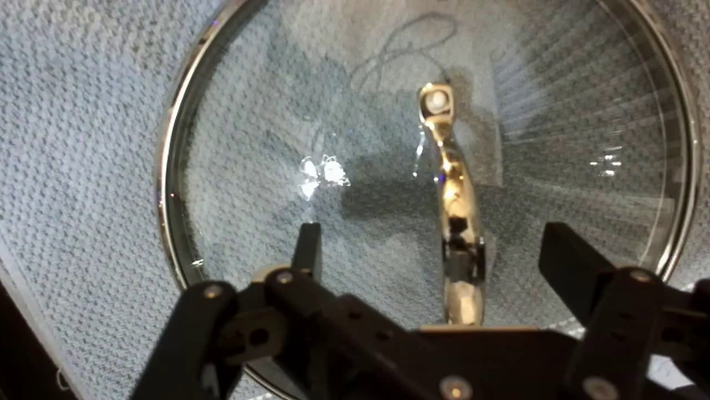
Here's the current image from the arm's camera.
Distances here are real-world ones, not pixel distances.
[INFO] line length the spot at pixel (359,188) to the spot at pixel (422,259): 0.051 metres
[INFO] the spot at pixel (278,63) z distance from camera: 0.182 metres
[INFO] Euclidean the spot at pixel (278,63)–the spot at pixel (388,254): 0.107 metres
[INFO] distance camera to the spot at pixel (388,254): 0.211 metres
[INFO] direct distance the spot at pixel (113,102)–the spot at pixel (301,212): 0.099 metres
[INFO] depth of the spot at pixel (301,212): 0.202 metres
